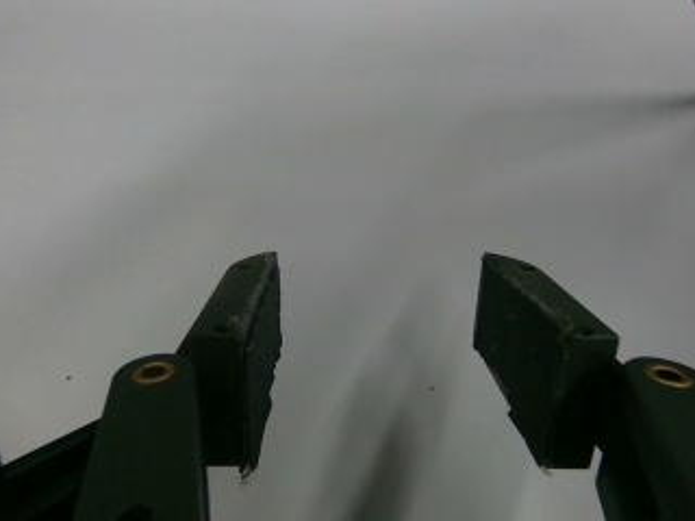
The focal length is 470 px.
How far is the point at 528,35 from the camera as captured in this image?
269 mm

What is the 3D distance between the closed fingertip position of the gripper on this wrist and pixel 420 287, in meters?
0.054

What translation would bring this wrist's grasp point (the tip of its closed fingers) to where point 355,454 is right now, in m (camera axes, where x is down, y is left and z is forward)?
(0.046, 0.005, 0.017)

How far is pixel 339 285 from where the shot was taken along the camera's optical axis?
0.165 meters

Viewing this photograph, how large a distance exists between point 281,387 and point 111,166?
0.126m

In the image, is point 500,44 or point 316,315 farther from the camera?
point 500,44

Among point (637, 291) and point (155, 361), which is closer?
point (155, 361)

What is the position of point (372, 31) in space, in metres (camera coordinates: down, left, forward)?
(-0.131, -0.014, 0.269)

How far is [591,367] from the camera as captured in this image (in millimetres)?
72

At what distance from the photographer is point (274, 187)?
193 mm

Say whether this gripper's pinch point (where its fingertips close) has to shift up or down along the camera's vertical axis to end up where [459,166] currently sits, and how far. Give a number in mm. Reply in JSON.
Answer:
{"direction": "up", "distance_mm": 48}

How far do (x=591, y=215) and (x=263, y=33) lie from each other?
199 mm

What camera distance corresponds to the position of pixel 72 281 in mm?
163

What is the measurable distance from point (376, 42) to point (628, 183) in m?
0.149

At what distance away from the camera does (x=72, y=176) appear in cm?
19.5

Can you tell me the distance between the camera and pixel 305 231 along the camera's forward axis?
17.9cm

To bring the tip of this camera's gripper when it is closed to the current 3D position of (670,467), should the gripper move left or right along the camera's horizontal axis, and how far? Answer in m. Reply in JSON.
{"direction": "right", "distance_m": 0.029}

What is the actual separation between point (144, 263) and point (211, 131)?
7.6cm

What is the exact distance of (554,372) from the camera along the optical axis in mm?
75

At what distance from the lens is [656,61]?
25.3 centimetres

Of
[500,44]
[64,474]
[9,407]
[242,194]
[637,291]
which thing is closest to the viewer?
[64,474]

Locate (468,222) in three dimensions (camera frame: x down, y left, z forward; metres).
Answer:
(-0.015, -0.046, 0.183)

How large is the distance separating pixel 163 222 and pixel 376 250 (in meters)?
0.083

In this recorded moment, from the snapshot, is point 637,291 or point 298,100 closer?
point 637,291

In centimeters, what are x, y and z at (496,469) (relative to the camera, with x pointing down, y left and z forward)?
(5.7, -4.0, 12.9)

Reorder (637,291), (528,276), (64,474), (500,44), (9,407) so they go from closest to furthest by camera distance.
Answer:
(64,474) < (528,276) < (9,407) < (637,291) < (500,44)

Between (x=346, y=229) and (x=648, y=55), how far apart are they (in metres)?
0.206
